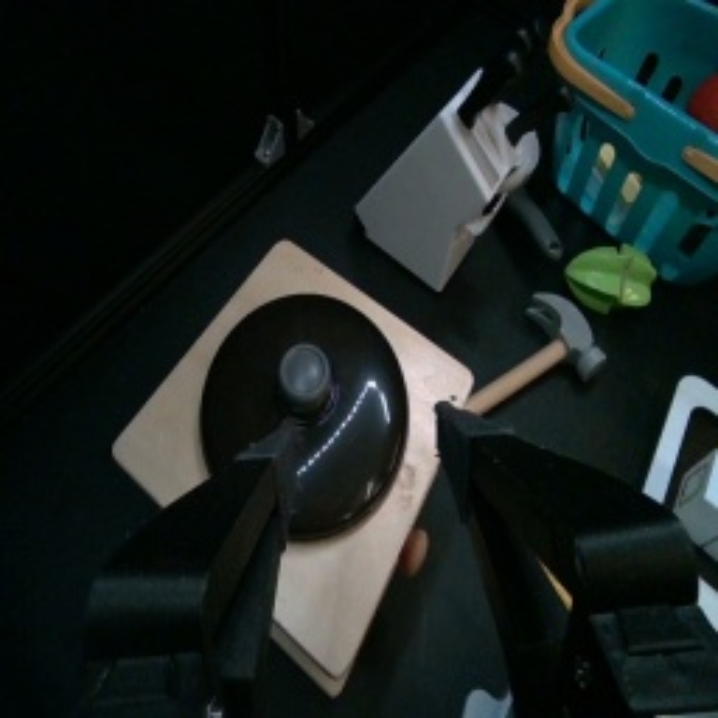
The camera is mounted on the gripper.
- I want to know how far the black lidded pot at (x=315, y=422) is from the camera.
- Somewhere near 9.7 inches.
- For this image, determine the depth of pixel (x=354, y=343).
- 10.8 inches, roughly.
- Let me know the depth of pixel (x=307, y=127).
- Close to 20.3 inches.
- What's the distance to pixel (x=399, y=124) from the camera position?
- It's about 21.5 inches away.
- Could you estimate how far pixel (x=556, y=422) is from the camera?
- 15.4 inches or so.
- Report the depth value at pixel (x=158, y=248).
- The depth is 17.2 inches.
